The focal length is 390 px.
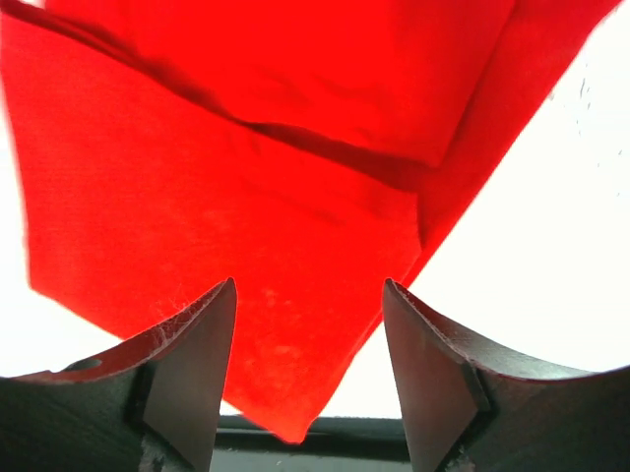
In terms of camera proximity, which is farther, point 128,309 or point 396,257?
point 128,309

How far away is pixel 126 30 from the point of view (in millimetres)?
192

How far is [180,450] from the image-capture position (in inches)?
3.44

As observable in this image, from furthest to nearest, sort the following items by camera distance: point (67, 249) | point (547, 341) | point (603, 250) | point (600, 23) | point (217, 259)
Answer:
point (67, 249), point (217, 259), point (547, 341), point (603, 250), point (600, 23)

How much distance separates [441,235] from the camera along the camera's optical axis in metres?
0.183

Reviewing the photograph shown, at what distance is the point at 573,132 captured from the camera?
6.00 inches

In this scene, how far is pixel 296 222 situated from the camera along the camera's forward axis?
203mm

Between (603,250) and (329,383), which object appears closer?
(603,250)

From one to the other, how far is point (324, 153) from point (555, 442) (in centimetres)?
15.2

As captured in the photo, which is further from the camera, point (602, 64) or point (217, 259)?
point (217, 259)

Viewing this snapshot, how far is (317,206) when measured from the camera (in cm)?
19.6

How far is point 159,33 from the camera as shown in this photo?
0.185 metres

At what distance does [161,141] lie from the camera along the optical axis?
0.211m

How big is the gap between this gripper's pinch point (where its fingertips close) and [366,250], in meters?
0.057

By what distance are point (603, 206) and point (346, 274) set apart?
0.119 metres

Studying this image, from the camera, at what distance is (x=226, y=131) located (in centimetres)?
19.7

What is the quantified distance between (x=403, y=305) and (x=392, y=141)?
8.2 centimetres

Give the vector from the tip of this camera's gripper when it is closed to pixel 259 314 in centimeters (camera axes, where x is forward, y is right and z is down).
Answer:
(8.8, -3.1, 2.7)

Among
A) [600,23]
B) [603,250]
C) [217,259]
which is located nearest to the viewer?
[600,23]

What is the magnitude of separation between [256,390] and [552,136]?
0.226 metres

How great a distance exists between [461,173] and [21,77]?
248 mm

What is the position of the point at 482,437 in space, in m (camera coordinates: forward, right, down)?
(0.063, 0.028, 0.033)

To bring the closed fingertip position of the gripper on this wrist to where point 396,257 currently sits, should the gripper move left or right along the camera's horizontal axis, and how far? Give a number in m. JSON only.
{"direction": "right", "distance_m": 0.044}

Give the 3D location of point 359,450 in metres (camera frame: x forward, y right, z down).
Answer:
(0.265, 0.032, 0.149)

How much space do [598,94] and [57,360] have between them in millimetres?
428

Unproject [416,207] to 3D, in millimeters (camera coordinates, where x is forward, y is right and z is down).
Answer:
(179, 48, -14)

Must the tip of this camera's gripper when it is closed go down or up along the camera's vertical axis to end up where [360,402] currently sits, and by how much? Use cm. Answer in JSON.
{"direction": "down", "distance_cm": 8.5}
